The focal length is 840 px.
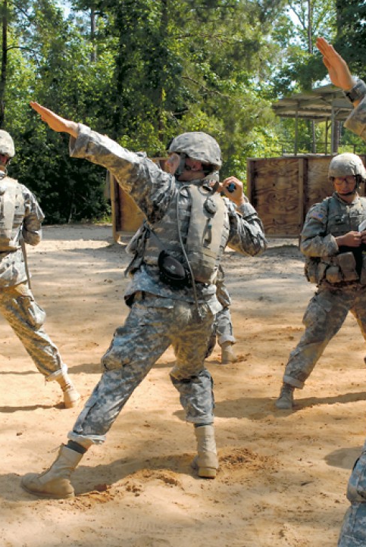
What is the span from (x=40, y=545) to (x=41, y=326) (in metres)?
2.42

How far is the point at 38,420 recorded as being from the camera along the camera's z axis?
6257mm

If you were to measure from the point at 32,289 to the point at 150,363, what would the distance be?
7.78m

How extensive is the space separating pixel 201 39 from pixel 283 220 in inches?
360

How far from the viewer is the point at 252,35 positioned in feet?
75.3

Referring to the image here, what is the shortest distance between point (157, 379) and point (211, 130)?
1571 centimetres

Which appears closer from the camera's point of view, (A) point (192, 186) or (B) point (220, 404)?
(A) point (192, 186)

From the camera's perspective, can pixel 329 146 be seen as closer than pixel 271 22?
No

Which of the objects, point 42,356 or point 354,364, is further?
point 354,364

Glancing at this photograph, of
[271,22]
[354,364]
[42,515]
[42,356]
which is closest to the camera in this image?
[42,515]

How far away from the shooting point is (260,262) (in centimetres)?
1495

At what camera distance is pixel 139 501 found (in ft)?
15.6

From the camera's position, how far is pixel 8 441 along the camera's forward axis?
19.0ft

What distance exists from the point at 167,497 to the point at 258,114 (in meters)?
18.4

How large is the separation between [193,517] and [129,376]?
2.77ft

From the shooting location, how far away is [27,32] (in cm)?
2425

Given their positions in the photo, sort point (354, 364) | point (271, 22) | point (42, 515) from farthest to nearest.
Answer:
point (271, 22)
point (354, 364)
point (42, 515)

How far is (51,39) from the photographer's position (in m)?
24.4

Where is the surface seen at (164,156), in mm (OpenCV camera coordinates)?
(-510, -3140, 22672)

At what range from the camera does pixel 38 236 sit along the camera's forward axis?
6.53 metres

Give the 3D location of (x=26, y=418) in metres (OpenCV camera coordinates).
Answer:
(-1.19, 1.10, 6.32)

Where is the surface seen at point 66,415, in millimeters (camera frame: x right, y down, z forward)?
(-895, 1090, 6387)

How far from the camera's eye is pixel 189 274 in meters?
4.70
